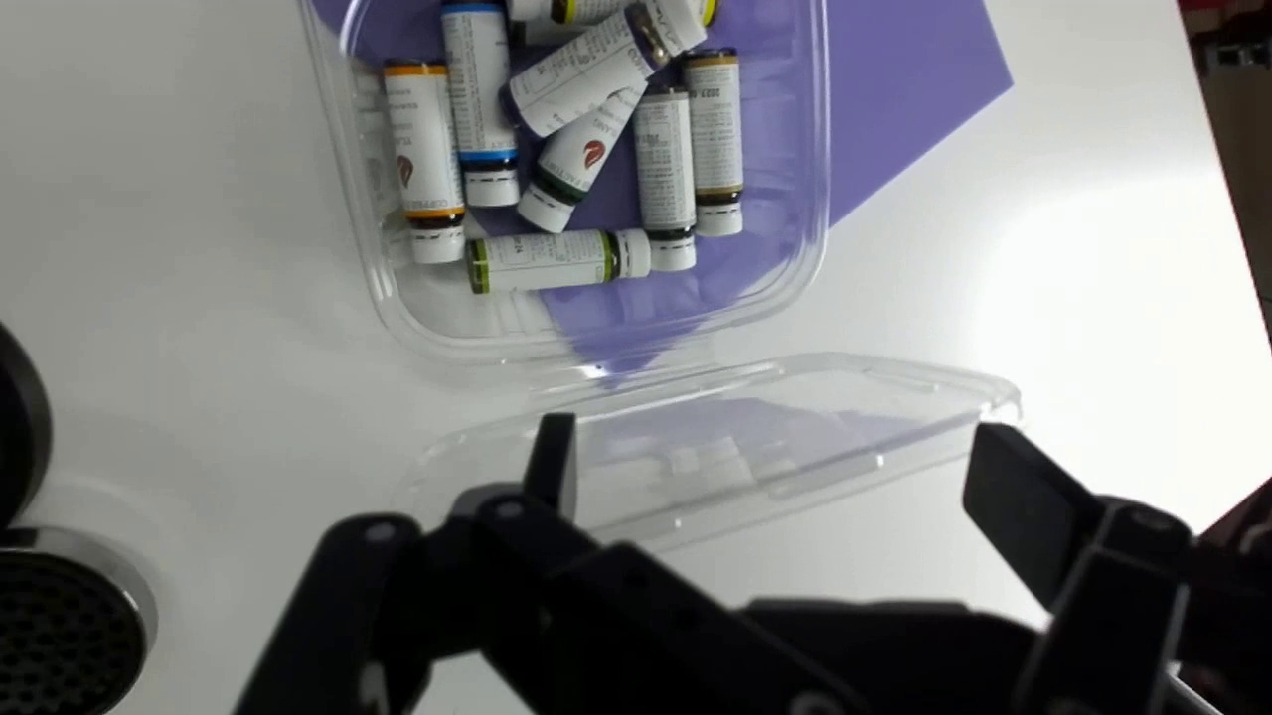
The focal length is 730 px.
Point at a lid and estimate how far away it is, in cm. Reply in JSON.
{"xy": [541, 210], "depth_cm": 30.3}
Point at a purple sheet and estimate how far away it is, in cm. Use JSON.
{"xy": [916, 56], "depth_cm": 35.5}
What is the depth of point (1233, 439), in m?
0.513
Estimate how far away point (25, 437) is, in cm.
28.6
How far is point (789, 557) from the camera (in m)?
0.427
